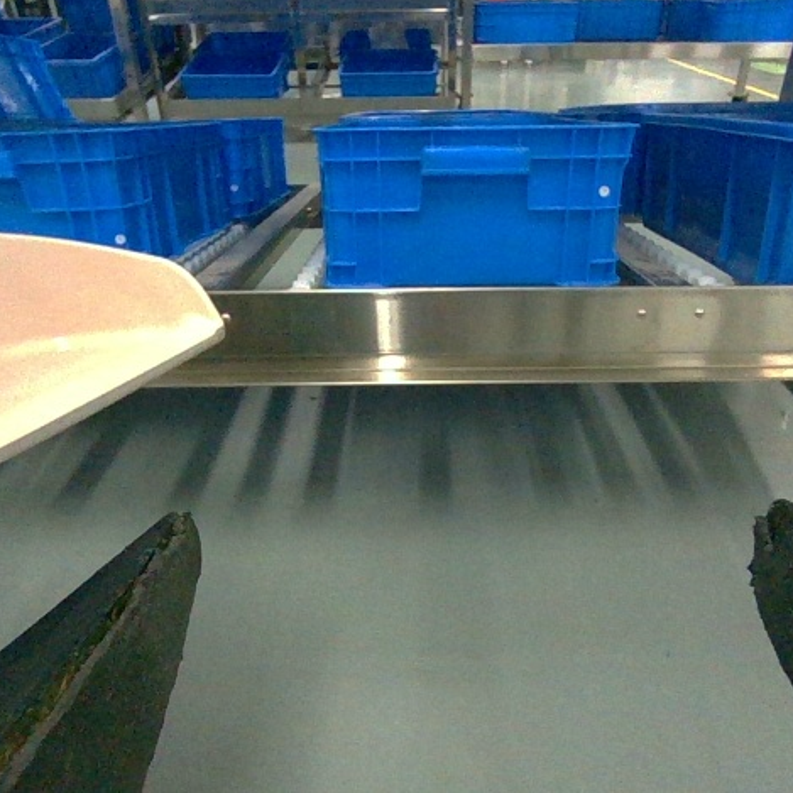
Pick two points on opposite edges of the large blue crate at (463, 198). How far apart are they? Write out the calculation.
Physical span ≈ 28.2 cm
Edges: (324, 200), (620, 197)
Span in pixels = sqrt((620 - 324)^2 + (200 - 197)^2) = 296 px
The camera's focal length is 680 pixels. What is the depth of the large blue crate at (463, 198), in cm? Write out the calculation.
Depth = focal length * physical span / span in pixels = 680 * 28.2 / 296 = 64.8 cm
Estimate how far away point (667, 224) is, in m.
0.946
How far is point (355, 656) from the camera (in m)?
0.761
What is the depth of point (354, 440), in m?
1.130
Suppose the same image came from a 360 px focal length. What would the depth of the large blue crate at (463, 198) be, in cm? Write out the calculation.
Depth = focal length * physical span / span in pixels = 360 * 28.2 / 296 = 34.3 cm
